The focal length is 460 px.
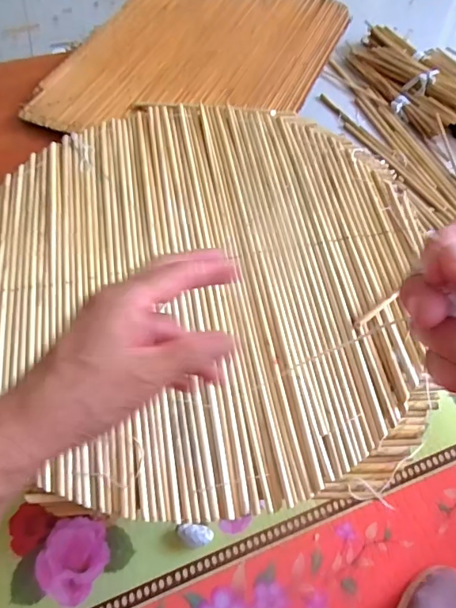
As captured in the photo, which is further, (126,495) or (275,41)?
(275,41)

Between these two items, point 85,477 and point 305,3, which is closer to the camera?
point 85,477

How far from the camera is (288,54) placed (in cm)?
79.0

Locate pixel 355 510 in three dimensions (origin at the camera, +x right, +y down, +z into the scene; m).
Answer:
(0.178, 0.287, 0.630)

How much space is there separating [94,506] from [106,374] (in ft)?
0.89

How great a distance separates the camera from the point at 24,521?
2.122ft

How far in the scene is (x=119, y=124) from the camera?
672 mm

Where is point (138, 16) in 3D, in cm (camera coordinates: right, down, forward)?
(-16.9, -54.3, 86.4)

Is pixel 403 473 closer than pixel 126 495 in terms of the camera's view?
No

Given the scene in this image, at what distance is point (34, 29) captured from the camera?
1242 millimetres

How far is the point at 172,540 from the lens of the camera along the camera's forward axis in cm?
62.2

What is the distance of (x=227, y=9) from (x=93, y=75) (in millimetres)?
299

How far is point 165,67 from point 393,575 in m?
0.86

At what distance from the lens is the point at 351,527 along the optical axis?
622mm

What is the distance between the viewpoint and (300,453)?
0.46 meters

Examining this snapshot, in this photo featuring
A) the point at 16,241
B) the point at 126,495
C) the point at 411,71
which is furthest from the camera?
the point at 411,71

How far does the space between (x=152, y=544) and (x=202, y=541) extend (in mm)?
69

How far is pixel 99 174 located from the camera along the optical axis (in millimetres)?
624

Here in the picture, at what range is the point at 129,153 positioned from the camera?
64.2 centimetres

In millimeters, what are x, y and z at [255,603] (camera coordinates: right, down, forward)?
(35, 388, 587)

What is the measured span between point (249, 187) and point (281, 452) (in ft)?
1.13

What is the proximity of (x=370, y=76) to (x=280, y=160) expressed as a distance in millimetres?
647

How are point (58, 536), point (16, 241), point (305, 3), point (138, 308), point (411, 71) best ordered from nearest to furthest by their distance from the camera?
1. point (138, 308)
2. point (16, 241)
3. point (58, 536)
4. point (305, 3)
5. point (411, 71)
